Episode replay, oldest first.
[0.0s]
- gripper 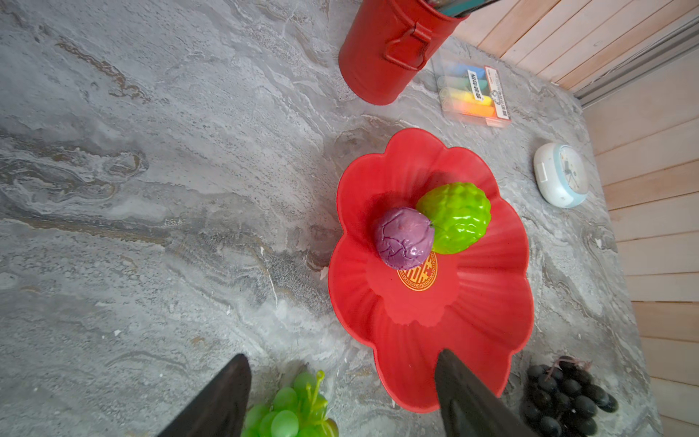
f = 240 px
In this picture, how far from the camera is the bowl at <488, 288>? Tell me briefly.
Approximately 0.294 metres.
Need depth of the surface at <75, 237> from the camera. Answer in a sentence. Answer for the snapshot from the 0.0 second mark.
That's 0.175 metres.
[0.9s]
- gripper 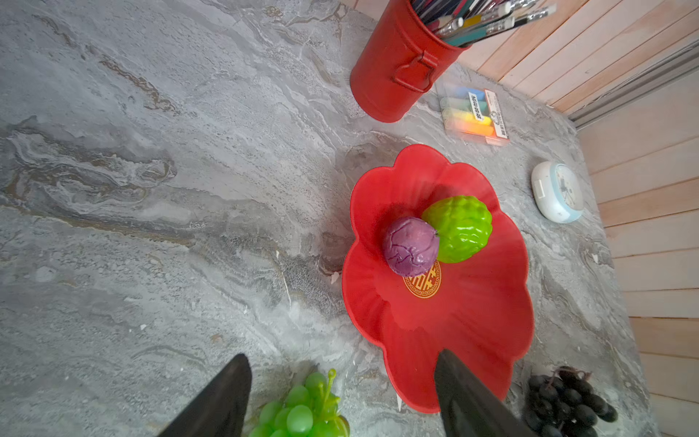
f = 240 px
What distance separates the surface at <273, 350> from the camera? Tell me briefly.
Roughly 0.215 metres from the viewpoint.
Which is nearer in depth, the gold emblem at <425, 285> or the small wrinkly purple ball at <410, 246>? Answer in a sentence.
The small wrinkly purple ball is nearer the lens.
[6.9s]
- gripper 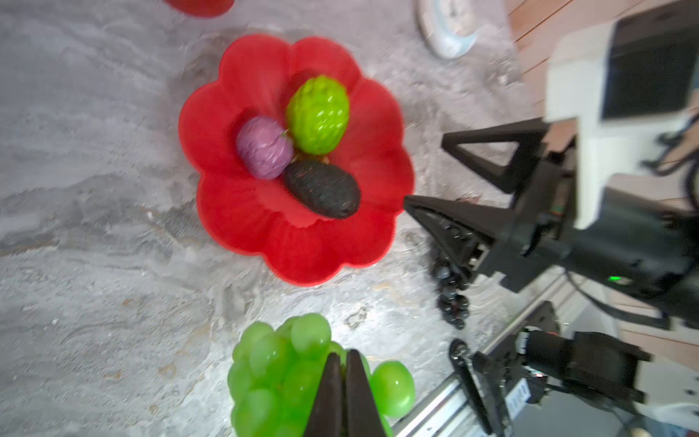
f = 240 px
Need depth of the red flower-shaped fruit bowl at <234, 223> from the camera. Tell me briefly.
Estimated at 0.247 metres.
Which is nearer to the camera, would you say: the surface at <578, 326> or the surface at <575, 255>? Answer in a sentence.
The surface at <575, 255> is the nearer one.
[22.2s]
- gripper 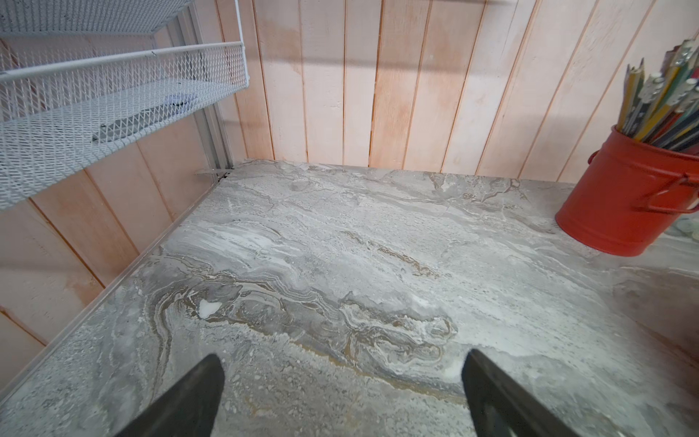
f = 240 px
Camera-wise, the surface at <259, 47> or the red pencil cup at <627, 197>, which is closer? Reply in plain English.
The red pencil cup at <627, 197>, by the look of it.
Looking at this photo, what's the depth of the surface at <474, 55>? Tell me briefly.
Roughly 0.368 metres.
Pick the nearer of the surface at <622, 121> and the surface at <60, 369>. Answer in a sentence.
The surface at <60, 369> is closer to the camera.
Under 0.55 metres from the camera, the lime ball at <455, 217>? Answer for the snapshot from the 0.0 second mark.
yes
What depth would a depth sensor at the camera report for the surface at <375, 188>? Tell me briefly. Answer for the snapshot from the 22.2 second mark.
About 0.398 metres from the camera.
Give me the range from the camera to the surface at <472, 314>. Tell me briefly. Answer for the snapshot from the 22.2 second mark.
Looks like 0.229 metres.
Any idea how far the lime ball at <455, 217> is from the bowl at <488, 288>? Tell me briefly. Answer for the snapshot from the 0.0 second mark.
Somewhere around 0.115 metres.
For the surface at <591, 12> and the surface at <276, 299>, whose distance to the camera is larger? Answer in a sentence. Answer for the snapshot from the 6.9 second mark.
The more distant is the surface at <591, 12>.
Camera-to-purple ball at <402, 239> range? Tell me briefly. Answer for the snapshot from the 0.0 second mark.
0.224 metres, roughly.
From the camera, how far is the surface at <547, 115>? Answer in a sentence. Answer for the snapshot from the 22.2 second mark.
It's roughly 0.399 metres from the lens.
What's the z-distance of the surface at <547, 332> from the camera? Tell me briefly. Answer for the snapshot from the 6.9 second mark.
0.413 metres from the camera.
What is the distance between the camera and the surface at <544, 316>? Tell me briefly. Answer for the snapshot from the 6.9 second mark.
Depth: 0.458 metres.
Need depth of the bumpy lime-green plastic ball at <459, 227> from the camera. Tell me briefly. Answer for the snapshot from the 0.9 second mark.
About 0.254 metres.
